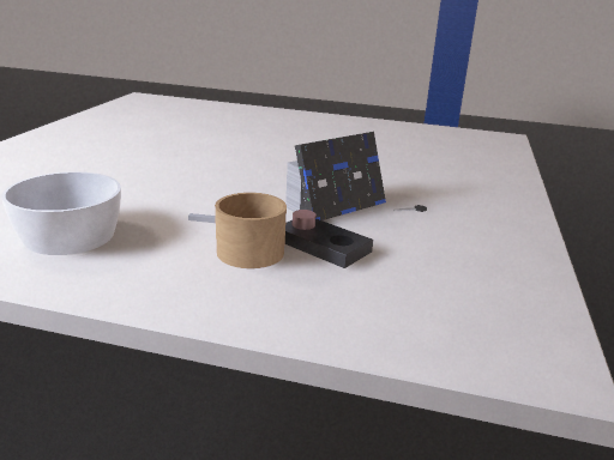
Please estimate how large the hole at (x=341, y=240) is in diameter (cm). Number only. 3
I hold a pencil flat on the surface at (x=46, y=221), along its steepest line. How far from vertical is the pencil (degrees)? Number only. 7
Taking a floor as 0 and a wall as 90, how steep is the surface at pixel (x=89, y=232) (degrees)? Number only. 76
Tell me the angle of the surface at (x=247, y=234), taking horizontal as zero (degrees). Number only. 89
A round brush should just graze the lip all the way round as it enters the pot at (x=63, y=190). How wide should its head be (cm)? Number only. 13
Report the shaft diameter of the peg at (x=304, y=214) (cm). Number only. 3
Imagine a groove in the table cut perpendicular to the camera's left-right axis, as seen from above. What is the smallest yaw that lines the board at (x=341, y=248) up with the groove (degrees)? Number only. 53
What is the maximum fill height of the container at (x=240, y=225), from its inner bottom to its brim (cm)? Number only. 6
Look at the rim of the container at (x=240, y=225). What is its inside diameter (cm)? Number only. 8
